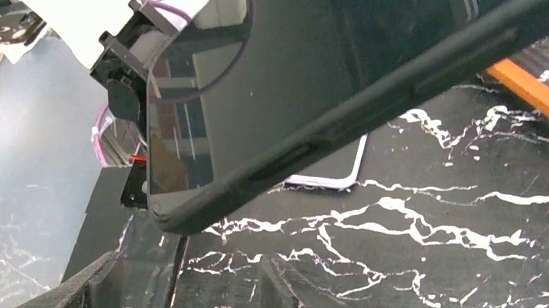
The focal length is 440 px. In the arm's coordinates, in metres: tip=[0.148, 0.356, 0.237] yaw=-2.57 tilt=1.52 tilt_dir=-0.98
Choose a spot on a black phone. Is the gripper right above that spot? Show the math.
Black phone: at (356, 39)
Where the gripper would land: (188, 260)
Offset right in the picture ≈ 0.058 m
Offset up in the picture ≈ 0.007 m
Picture right, in the arm's axes = (cos(yaw), sin(yaw)) = (cos(-2.57), sin(-2.57)) = (-0.841, -0.541)
Picture up, in the arm's axes = (-sin(yaw), cos(yaw)) = (0.541, -0.841)
Move = offset right × picture right + offset up × picture up = 0.058 × (-0.841, -0.541) + 0.007 × (0.541, -0.841) = (-0.045, -0.037) m
Target = tip + move = (0.148, 0.356) + (-0.045, -0.037) = (0.103, 0.319) m
Distance to move = √((-0.045)² + (-0.037)²) = 0.058 m
Lined up (within 0.02 m)? 0.058 ≥ 0.02, so no
